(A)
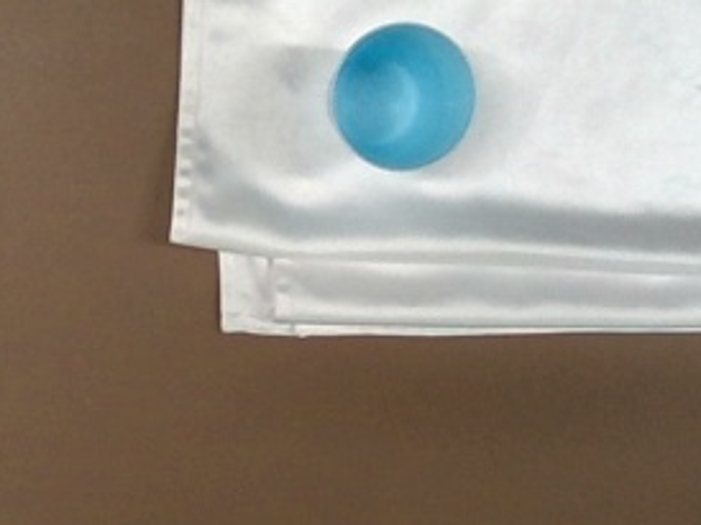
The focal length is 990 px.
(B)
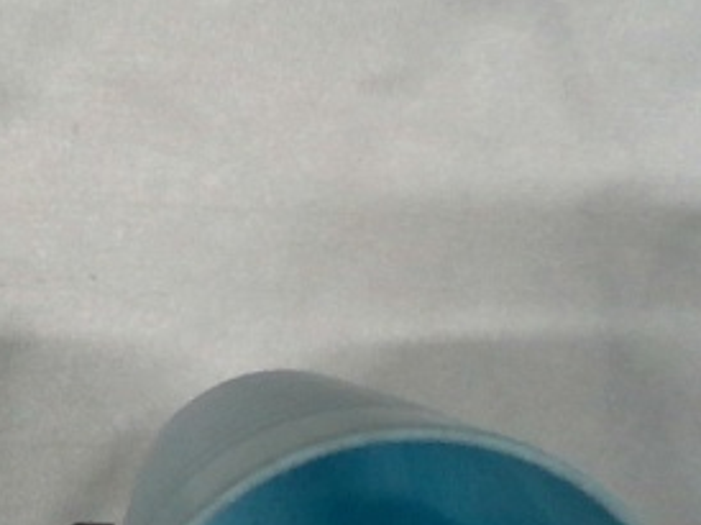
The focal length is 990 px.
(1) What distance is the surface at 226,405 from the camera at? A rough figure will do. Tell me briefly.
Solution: Estimated at 212 mm.
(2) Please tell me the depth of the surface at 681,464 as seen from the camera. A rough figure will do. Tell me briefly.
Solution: The camera is 282 mm from the surface at 681,464.
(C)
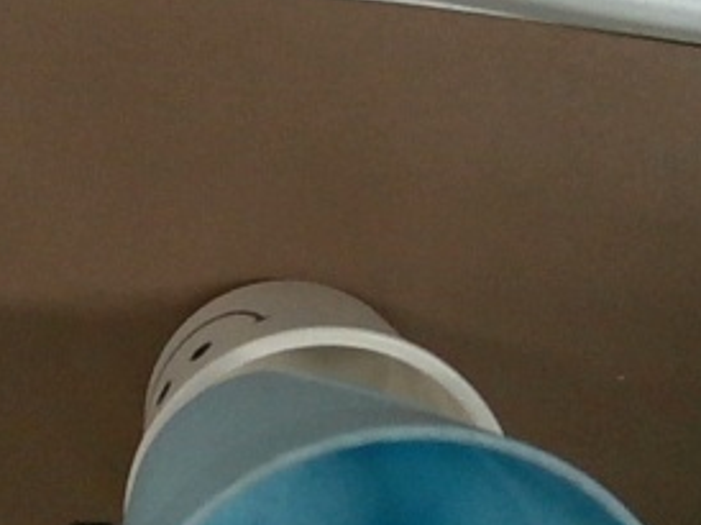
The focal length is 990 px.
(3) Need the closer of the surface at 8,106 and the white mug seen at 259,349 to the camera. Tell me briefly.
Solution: The white mug seen at 259,349.
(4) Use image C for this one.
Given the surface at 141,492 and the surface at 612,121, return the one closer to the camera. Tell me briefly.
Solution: The surface at 141,492 is the nearer one.
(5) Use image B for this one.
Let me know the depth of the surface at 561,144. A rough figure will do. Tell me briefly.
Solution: It's about 274 mm away.
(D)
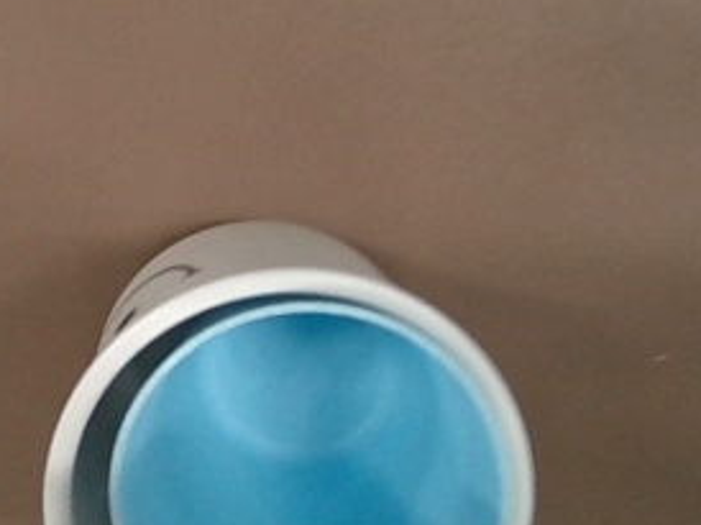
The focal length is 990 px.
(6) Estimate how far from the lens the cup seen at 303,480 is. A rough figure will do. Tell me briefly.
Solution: It's roughly 252 mm from the lens.
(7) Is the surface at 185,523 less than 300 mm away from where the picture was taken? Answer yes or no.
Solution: Yes
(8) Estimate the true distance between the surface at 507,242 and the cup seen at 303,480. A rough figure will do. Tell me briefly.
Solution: Best guess: 82 mm.
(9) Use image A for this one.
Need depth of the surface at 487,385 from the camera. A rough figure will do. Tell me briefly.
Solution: 634 mm.
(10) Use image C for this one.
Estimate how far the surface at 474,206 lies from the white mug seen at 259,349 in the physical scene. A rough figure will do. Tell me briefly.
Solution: Close to 115 mm.
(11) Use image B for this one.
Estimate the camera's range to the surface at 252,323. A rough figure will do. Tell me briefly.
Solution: The depth is 263 mm.
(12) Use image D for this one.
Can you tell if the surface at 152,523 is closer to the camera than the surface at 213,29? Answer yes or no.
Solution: Yes
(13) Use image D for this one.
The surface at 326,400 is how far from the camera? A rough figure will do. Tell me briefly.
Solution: Maybe 262 mm.
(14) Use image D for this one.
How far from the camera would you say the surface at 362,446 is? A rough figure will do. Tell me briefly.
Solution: It's 254 mm away.
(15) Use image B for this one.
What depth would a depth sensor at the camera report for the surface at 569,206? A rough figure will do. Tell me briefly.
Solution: Somewhere near 275 mm.
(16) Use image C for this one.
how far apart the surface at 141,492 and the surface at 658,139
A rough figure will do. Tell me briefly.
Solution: Close to 221 mm.
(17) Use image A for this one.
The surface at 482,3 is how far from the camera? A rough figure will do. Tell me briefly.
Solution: About 603 mm from the camera.
